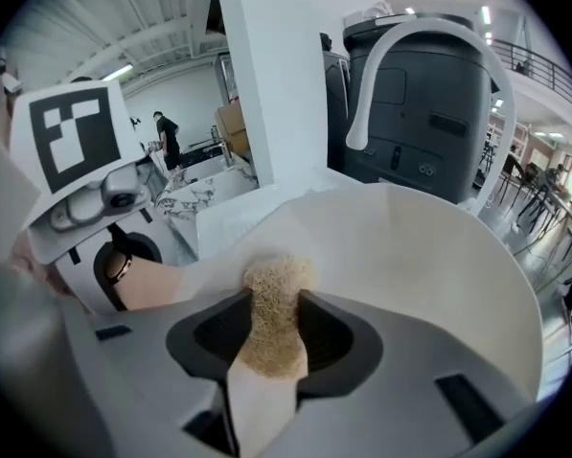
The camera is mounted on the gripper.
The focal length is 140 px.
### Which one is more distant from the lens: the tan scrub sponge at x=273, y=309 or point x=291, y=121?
Point x=291, y=121 is further.

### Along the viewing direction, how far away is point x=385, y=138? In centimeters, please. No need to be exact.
The depth is 42cm.

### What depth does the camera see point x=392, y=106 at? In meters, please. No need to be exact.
The depth is 0.33m.

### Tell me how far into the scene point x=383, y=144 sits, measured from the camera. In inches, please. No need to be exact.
About 17in from the camera.

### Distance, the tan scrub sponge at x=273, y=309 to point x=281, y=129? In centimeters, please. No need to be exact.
Best guess: 45cm.

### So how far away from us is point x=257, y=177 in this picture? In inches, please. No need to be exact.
Looks like 27in.

